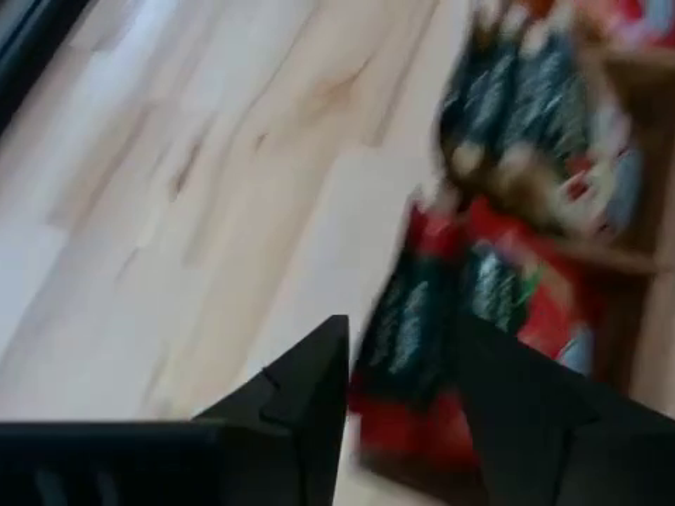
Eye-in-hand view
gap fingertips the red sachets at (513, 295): 40 mm
